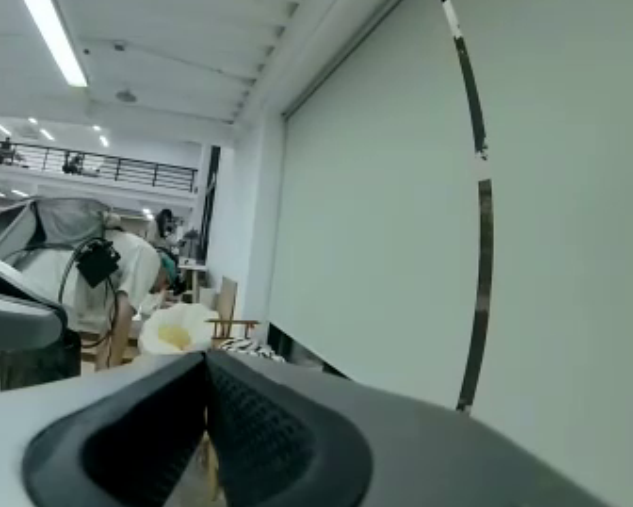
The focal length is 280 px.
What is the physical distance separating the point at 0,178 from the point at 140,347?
4331 millimetres

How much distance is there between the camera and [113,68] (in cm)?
189.2

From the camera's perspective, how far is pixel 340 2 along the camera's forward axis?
4.222 ft

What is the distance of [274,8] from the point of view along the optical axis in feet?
5.18

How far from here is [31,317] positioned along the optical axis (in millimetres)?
114

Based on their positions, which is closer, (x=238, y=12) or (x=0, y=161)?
(x=238, y=12)

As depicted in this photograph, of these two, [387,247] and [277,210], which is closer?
[387,247]

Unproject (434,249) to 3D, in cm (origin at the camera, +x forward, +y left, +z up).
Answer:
(109.9, -43.4, 0.8)

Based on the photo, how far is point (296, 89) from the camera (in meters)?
2.13

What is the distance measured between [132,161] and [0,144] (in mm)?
2679

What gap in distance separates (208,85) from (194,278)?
2362 mm

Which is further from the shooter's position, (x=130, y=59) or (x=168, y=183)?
(x=168, y=183)

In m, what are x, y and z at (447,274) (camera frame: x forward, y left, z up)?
(1.042, -0.459, -0.077)

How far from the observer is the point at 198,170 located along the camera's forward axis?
14.177 ft

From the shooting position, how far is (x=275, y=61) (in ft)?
6.60

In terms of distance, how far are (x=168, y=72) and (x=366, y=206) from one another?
2266 millimetres

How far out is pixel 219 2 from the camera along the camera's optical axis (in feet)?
4.73

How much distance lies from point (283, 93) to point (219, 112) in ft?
3.97

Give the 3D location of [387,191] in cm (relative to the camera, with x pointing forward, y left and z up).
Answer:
(134.0, -32.9, 27.5)

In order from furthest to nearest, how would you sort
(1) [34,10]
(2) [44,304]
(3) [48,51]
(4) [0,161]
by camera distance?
(4) [0,161] > (3) [48,51] > (1) [34,10] > (2) [44,304]

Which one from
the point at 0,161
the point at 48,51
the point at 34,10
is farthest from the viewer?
the point at 0,161

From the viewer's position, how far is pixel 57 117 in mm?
2165

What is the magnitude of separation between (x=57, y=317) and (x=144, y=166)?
4.91 meters
